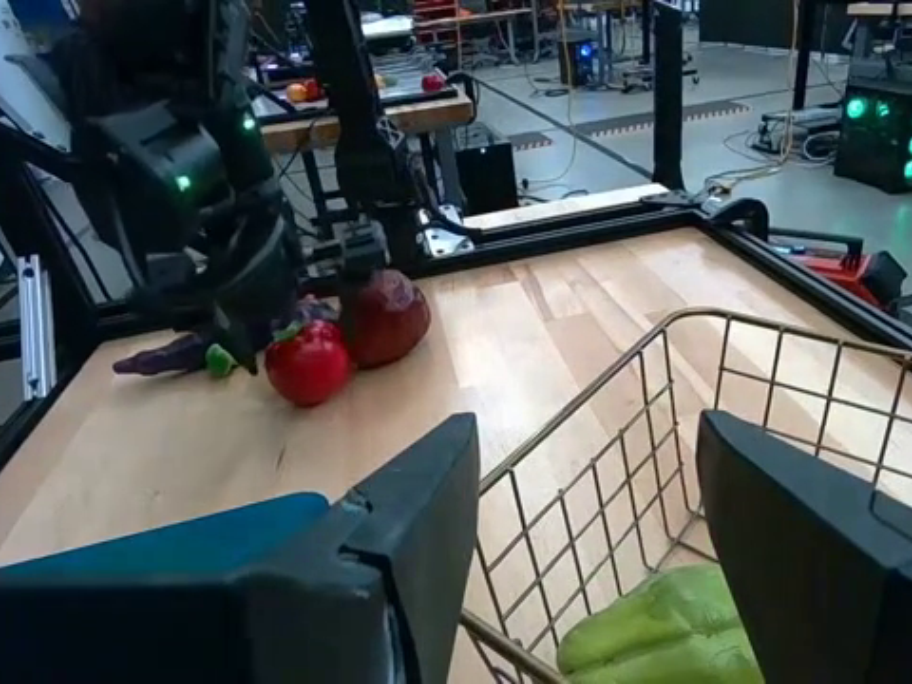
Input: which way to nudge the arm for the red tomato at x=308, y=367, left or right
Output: Left.
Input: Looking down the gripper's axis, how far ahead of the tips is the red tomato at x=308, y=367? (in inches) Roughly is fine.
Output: Around 14 inches.
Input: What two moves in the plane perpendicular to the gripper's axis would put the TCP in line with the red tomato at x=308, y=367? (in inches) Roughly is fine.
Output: 7 inches left, 5 inches down.
